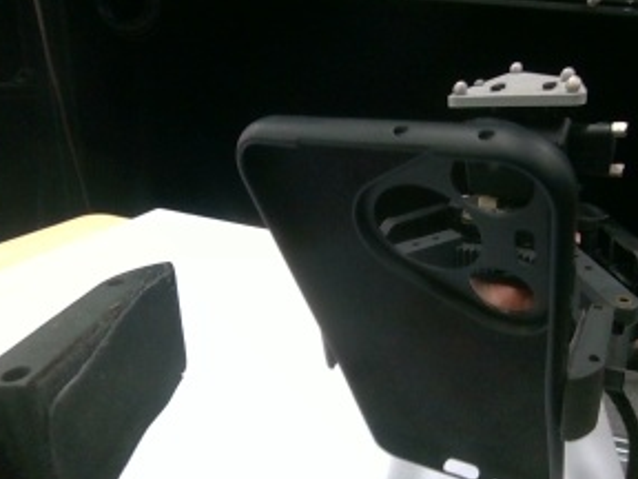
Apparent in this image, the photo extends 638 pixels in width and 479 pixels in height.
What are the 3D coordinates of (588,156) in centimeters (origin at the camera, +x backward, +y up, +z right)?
(-19.1, 3.5, 11.2)

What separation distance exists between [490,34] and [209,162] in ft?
2.853

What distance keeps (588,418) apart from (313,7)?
1.269m

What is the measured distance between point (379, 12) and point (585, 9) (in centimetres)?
46.0

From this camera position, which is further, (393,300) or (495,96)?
(495,96)

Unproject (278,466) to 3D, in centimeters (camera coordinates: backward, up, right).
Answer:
(-25.3, -12.0, -2.1)

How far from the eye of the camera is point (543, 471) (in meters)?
0.152

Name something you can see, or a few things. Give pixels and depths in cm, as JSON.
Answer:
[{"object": "case", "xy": [428, 349], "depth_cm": 14.2}]

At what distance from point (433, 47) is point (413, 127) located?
115.9 centimetres

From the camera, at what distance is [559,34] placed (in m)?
1.002

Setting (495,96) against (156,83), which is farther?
(156,83)

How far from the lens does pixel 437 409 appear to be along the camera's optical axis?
0.164 meters

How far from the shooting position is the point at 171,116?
1.489m

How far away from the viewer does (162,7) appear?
4.541 ft

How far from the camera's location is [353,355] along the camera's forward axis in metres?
0.167

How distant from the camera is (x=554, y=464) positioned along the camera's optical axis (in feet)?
0.479

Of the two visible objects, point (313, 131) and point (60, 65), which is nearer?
point (313, 131)

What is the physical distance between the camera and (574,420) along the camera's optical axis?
12.4 cm
